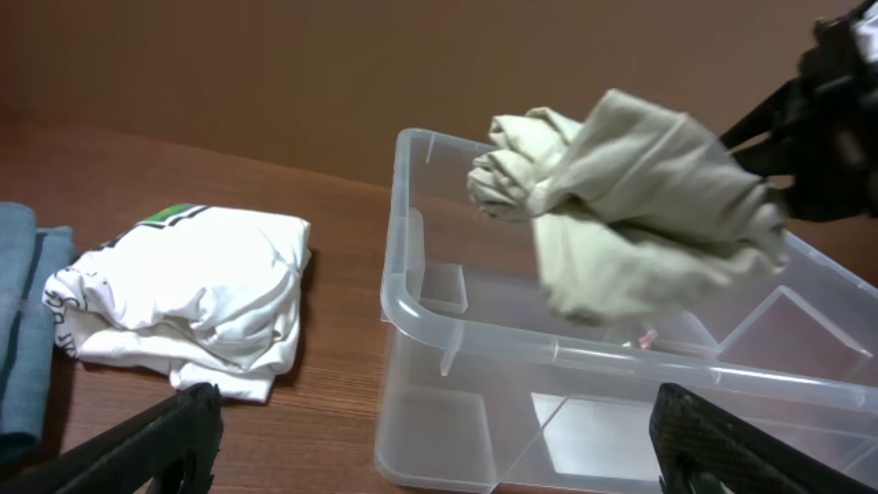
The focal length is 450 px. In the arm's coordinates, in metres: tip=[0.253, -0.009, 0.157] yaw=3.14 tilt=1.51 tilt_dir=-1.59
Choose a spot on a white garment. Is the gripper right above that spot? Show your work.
White garment: pixel (179, 297)
Where the gripper would land: below the picture
Error right in the picture ≈ -0.137 m
Error up in the picture ≈ 0.160 m
Picture right, in the arm's axes = (cos(yaw), sin(yaw)) = (cos(3.14), sin(3.14)) = (-1.000, 0.002)
Picture up, in the arm's axes = (-sin(yaw), cos(yaw)) = (-0.002, -1.000)
Move = error right · picture right + error up · picture up = -0.137 · (-1.000, 0.002) + 0.160 · (-0.002, -1.000) = (0.137, -0.160) m
Target = tip + move = (0.253, -0.009) + (0.137, -0.160) = (0.390, -0.169) m
Distance to move = √(0.137² + (-0.160)²) = 0.211 m
Lined up (within 0.02 m)? 0.211 ≥ 0.02, so no
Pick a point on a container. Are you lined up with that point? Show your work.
Container: pixel (519, 391)
Where the gripper would land: below the picture
Error right in the picture ≈ 0.067 m
Error up in the picture ≈ 0.100 m
Picture right, in the arm's axes = (cos(yaw), sin(yaw)) = (cos(3.14), sin(3.14)) = (-1.000, 0.002)
Picture up, in the arm's axes = (-sin(yaw), cos(yaw)) = (-0.002, -1.000)
Move = error right · picture right + error up · picture up = 0.067 · (-1.000, 0.002) + 0.100 · (-0.002, -1.000) = (-0.067, -0.100) m
Target = tip + move = (0.253, -0.009) + (-0.067, -0.100) = (0.186, -0.109) m
Distance to move = √((-0.067)² + (-0.100)²) = 0.120 m
Lined up (within 0.02 m)? 0.120 ≥ 0.02, so no
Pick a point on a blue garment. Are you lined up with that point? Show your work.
Blue garment: pixel (29, 331)
Where the gripper would land: below the picture
Error right in the picture ≈ -0.204 m
Error up in the picture ≈ 0.128 m
Picture right, in the arm's axes = (cos(yaw), sin(yaw)) = (cos(3.14), sin(3.14)) = (-1.000, 0.002)
Picture up, in the arm's axes = (-sin(yaw), cos(yaw)) = (-0.002, -1.000)
Move = error right · picture right + error up · picture up = -0.204 · (-1.000, 0.002) + 0.128 · (-0.002, -1.000) = (0.204, -0.128) m
Target = tip + move = (0.253, -0.009) + (0.204, -0.128) = (0.457, -0.137) m
Distance to move = √(0.204² + (-0.128)²) = 0.241 m
Lined up (within 0.02 m)? 0.241 ≥ 0.02, so no
